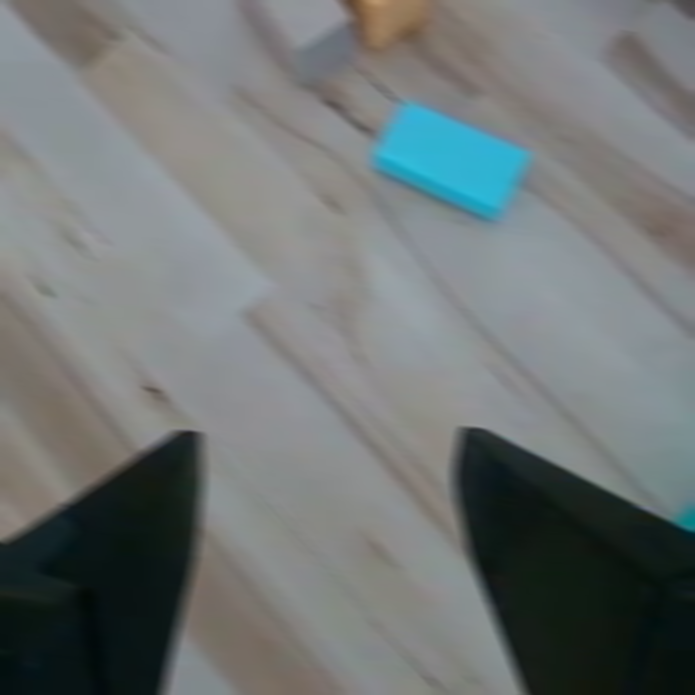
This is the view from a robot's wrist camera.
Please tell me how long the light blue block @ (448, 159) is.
61mm
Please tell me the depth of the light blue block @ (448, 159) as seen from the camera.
271mm
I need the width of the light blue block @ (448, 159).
33mm
